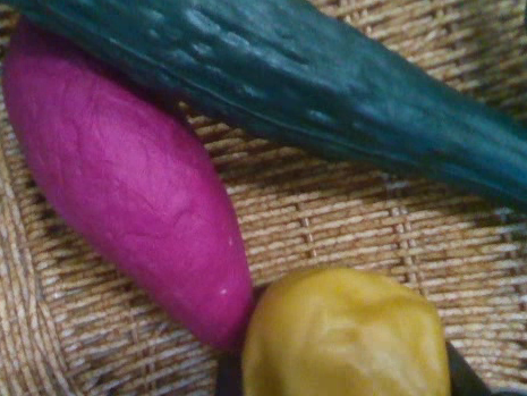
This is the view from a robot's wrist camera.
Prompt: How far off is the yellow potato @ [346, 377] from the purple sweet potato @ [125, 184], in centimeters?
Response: Around 7 centimeters, point to point.

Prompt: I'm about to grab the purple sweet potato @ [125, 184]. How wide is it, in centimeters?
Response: My estimate is 4 centimeters.

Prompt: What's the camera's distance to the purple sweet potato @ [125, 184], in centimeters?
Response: Close to 17 centimeters.

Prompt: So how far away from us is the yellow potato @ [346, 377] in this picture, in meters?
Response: Somewhere near 0.16 meters.

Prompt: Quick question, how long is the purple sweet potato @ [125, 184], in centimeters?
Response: Somewhere around 9 centimeters.

